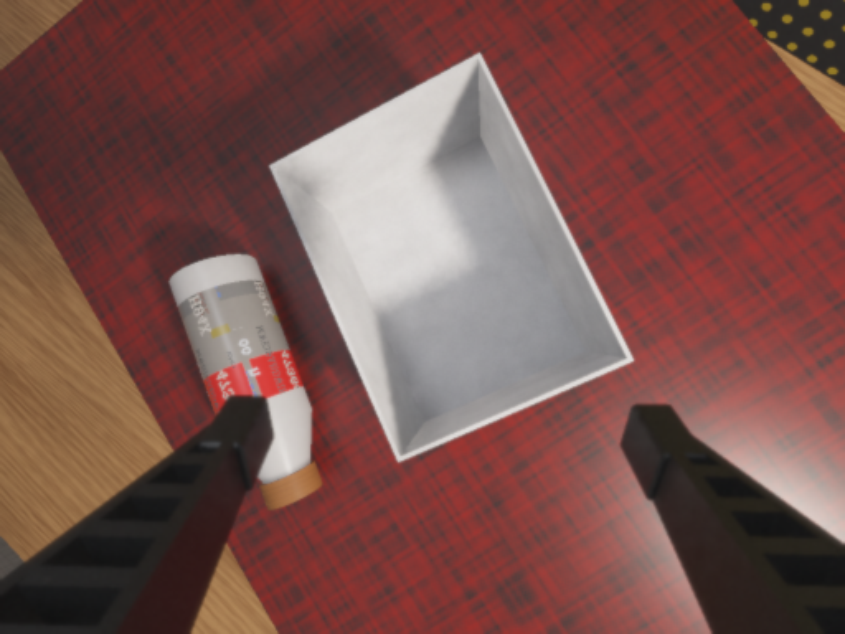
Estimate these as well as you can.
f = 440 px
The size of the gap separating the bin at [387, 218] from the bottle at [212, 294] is 4.6 cm.
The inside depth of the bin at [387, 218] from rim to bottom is 7.2 cm.
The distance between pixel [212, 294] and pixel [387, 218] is 10.3 cm.
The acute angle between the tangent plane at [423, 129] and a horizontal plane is 90 deg.
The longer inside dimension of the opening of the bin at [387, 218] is 13.4 cm.
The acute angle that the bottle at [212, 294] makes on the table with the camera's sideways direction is 68 deg.
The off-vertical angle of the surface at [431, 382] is 90 deg.
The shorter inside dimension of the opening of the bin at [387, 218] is 9.7 cm.
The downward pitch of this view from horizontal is 81 deg.
